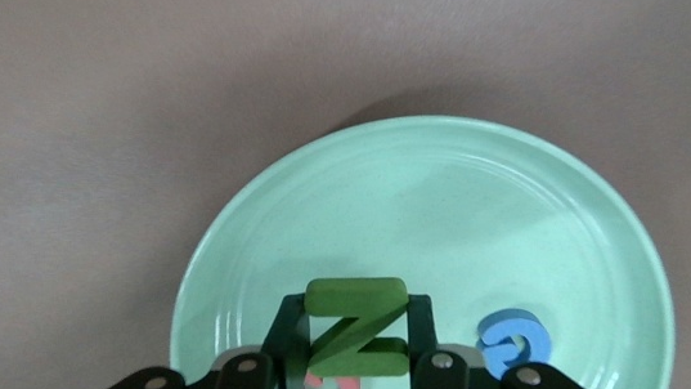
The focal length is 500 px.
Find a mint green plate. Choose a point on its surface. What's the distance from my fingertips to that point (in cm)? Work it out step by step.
Where the fingertips would meet: at (356, 321), depth: about 16.4 cm
Mint green plate: at (490, 220), depth: about 20.8 cm
Ahead = object depth - fingertip depth = 20.8 - 16.4 = 4.4 cm
Right of the fingertips: about 5.3 cm
Down from the fingertips: about -2.6 cm
Straight-line distance = sqrt(ahead^2 + right^2 + down^2) = sqrt(4.4^2 + 5.3^2 + (-2.6)^2) = 7.4 cm
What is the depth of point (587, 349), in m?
0.216
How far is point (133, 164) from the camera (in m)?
0.205
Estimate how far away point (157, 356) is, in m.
0.221
